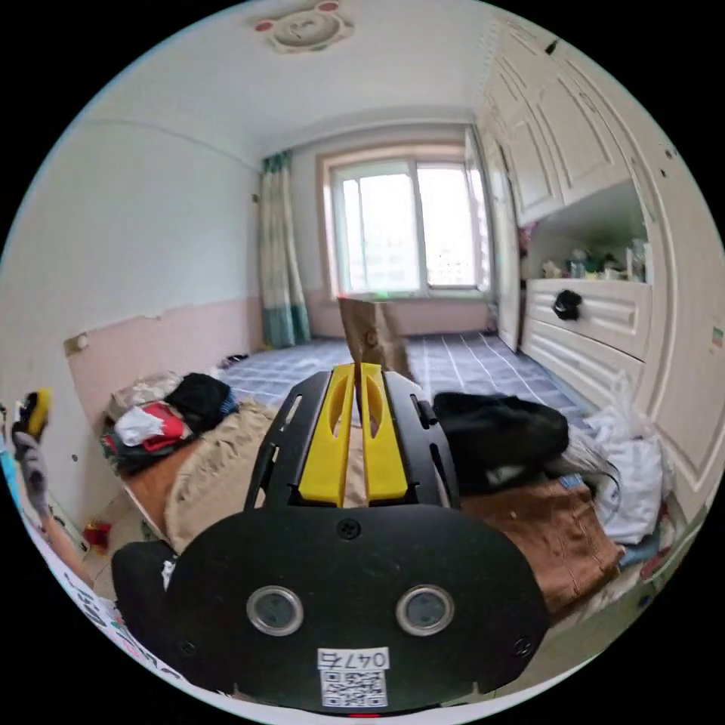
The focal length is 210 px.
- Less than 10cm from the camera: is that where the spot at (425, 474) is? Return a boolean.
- True
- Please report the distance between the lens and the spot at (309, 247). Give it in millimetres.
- 2490mm.
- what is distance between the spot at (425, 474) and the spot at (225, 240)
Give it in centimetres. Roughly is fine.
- 290cm.
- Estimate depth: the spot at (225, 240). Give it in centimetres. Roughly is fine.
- 189cm.
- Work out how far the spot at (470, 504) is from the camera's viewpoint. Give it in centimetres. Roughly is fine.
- 43cm.
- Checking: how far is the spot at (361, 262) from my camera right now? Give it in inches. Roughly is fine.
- 107in.
